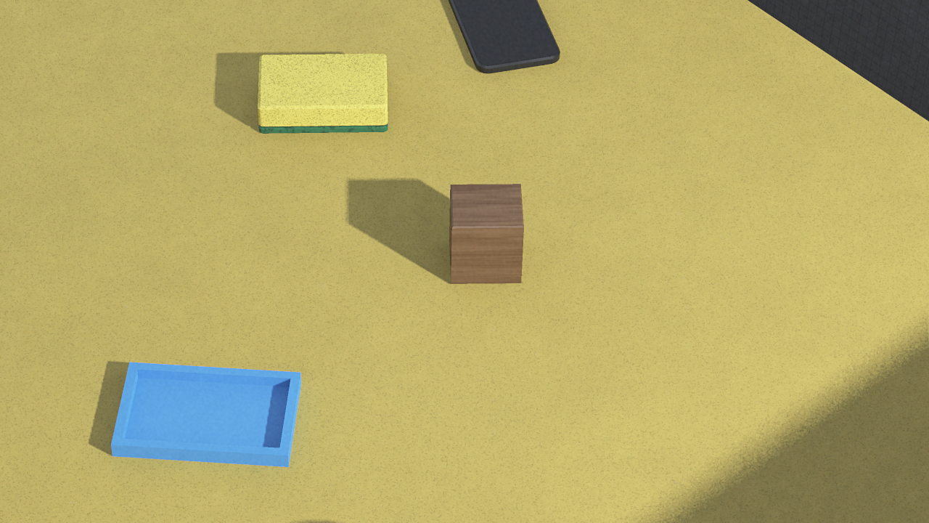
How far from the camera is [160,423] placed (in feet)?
5.25

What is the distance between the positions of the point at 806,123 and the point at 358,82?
13.66 inches

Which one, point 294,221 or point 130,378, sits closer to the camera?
point 130,378

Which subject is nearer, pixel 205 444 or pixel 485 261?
pixel 205 444

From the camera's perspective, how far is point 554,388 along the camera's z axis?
1634mm

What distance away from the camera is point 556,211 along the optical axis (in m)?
1.76

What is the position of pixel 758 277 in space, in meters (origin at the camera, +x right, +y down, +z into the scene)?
(0.212, 0.012, 1.714)

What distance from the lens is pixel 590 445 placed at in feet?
5.24

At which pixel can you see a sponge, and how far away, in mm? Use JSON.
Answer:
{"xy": [322, 93], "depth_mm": 1809}

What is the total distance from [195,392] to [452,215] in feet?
0.72

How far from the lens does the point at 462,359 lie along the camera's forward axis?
1652 mm

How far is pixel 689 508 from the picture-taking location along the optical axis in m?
1.56

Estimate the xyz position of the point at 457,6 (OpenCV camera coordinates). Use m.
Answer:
(-0.006, -0.205, 1.916)

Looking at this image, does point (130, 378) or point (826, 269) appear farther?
point (826, 269)

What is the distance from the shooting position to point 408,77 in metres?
1.86

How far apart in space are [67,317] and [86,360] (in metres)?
0.04

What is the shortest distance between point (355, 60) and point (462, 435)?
0.37m

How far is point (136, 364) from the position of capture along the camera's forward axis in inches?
64.06
